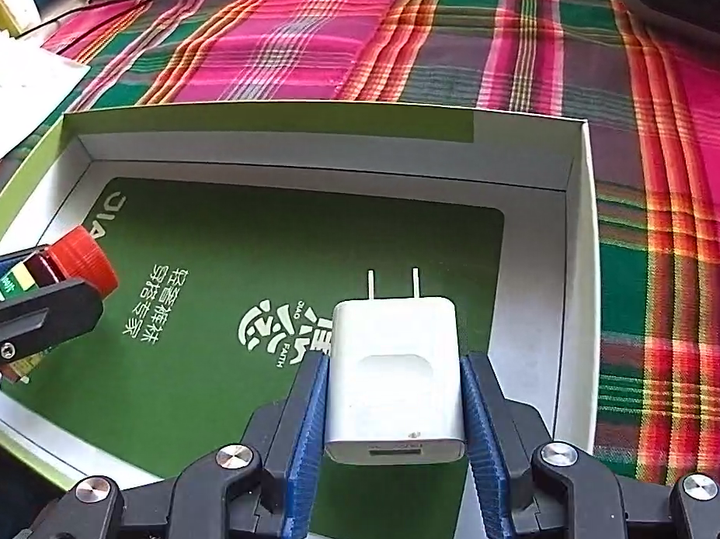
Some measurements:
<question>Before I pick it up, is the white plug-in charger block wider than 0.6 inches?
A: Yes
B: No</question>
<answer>A</answer>
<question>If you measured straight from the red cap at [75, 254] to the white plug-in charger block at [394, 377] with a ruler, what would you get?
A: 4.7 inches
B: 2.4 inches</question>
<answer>A</answer>
